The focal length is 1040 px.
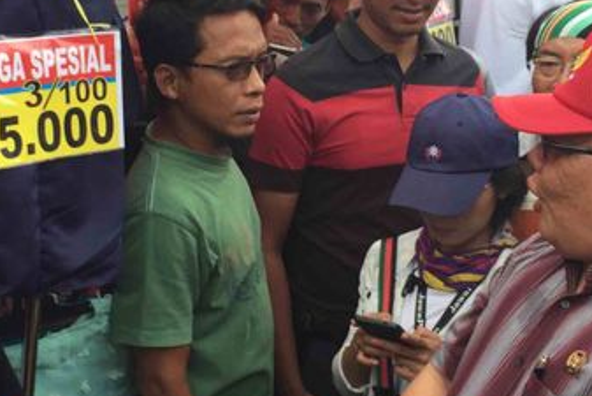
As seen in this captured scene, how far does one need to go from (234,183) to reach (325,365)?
25.3 inches

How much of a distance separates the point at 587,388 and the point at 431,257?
0.87m

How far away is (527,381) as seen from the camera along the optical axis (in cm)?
150

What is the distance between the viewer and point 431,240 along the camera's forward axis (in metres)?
2.29

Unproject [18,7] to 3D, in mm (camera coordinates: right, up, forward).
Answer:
(-542, 370, 2001)

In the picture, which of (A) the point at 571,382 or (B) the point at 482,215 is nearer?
(A) the point at 571,382

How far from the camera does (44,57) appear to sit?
6.75 ft

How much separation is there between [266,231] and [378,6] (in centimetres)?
68

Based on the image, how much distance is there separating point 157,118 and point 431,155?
67cm

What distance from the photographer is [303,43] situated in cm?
403

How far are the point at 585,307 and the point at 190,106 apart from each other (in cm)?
113

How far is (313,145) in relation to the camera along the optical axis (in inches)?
106

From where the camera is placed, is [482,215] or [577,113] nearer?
[577,113]

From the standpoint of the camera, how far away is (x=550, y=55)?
325 cm

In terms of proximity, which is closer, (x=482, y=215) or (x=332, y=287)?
(x=482, y=215)

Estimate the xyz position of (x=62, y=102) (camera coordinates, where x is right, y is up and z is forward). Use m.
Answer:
(-0.48, 0.19, 2.11)

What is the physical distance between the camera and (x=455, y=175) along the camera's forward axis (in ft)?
7.23

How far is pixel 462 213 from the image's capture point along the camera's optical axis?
7.17 ft

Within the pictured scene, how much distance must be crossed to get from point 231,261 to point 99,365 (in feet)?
1.25

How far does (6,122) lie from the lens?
2003 millimetres

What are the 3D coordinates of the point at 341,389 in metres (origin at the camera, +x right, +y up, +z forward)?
(0.10, -0.43, 2.34)

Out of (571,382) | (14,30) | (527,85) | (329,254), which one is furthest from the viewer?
(527,85)

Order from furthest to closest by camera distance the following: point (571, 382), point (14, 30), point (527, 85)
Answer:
point (527, 85) > point (14, 30) > point (571, 382)
